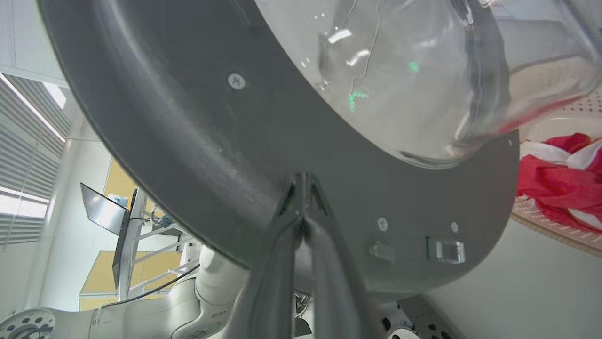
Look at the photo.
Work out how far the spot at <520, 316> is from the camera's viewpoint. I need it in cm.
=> Maybe 43 centimetres.
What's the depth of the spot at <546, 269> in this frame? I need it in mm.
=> I'd estimate 412 millimetres.
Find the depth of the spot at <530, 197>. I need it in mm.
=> About 385 millimetres from the camera.
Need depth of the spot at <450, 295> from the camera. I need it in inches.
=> Maybe 21 inches.
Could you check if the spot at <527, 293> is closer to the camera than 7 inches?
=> No
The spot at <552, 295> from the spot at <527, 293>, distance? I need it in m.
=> It comes to 0.04 metres.
